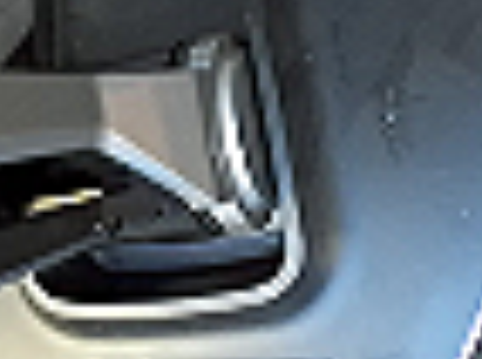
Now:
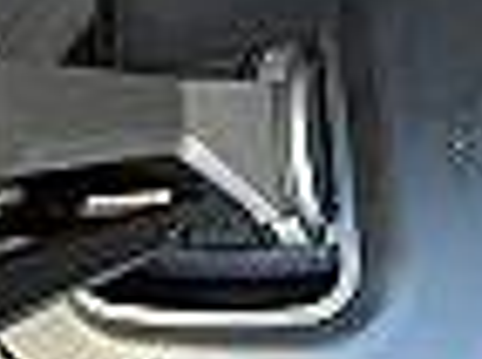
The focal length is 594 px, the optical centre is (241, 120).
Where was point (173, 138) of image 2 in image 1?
[91, 133]
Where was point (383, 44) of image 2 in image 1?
[311, 27]
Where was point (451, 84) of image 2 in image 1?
[378, 61]
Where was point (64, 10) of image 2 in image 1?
[1, 18]
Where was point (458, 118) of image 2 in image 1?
[387, 92]
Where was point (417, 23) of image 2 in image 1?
[342, 4]
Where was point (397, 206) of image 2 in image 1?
[336, 184]
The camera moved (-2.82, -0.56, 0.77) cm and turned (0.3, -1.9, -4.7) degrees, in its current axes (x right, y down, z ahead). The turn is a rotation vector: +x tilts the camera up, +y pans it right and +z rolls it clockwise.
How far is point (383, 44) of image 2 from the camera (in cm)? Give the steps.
Match in image 1: (311, 27)
Lens distortion: small
Corrected for the turn = (311, 27) rotated by (-0.3, 1.9, 4.7) degrees = (338, 37)
Shift in x = 338 − 383 = -45 px
Pixels from centre = 338 − 241 = 97 px
Depth = (focal length × move right − pixels from centre × move ahead) ÷ shift = (594 × (-2.82) − 97 × 0.77) ÷ (-45) = (-1675.08 − 74.69) ÷ (-45) = -1749.77 ÷ (-45) = 38.9 cm
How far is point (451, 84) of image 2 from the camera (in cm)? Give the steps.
Match in image 1: (378, 61)
Lens distortion: small
Corrected for the turn = (378, 61) rotated by (-0.3, 1.9, 4.7) degrees = (403, 76)
Shift in x = 403 − 451 = -48 px
Pixels from centre = 403 − 241 = 162 px
Depth = (focal length × move right − pixels from centre × move ahead) ÷ shift = (594 × (-2.82) − 162 × 0.77) ÷ (-48) = (-1675.08 − 124.74) ÷ (-48) = -1799.82 ÷ (-48) = 37.5 cm
